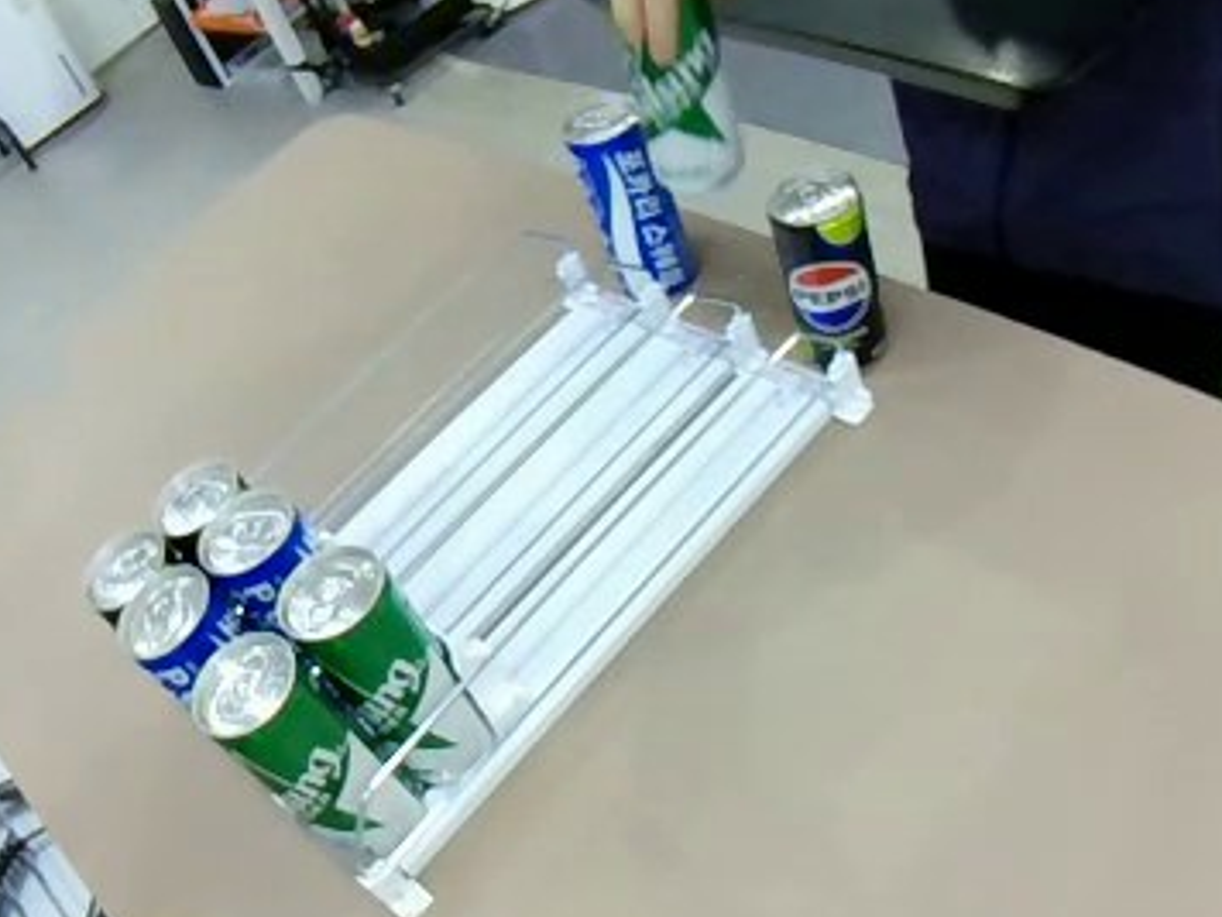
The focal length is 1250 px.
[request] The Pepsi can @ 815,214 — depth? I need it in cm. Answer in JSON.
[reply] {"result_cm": 63.3}
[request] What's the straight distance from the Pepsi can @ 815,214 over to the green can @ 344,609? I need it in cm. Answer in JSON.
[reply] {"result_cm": 31.9}
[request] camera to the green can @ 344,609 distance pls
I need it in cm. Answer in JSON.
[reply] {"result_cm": 51.7}
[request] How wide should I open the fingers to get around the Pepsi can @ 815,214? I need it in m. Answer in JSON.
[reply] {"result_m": 0.047}
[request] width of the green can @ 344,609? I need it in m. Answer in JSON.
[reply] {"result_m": 0.048}
